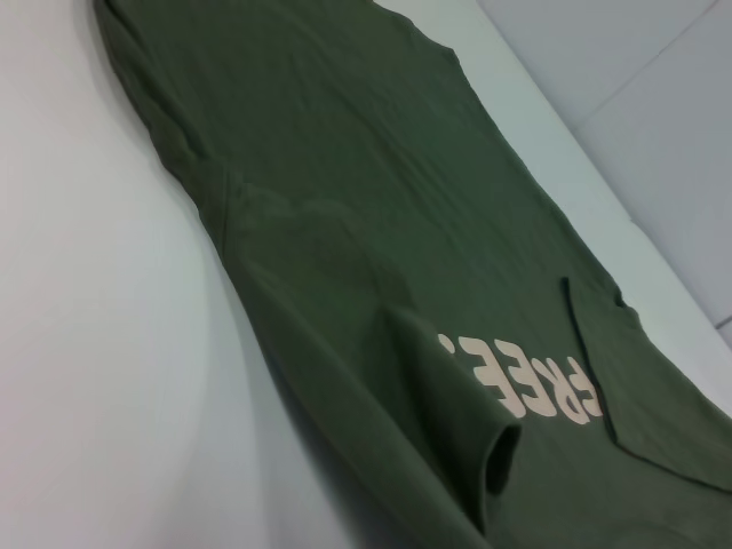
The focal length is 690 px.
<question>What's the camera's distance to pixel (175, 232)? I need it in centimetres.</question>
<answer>29.5 centimetres.</answer>
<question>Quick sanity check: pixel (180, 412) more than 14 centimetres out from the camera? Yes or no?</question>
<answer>Yes.</answer>
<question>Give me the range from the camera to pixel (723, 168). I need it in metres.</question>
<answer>0.979 metres.</answer>
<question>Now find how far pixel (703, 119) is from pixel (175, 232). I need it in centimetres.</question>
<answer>93.5 centimetres.</answer>
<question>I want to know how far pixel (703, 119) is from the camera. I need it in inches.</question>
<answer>39.6 inches.</answer>
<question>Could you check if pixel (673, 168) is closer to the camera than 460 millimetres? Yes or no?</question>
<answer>No.</answer>
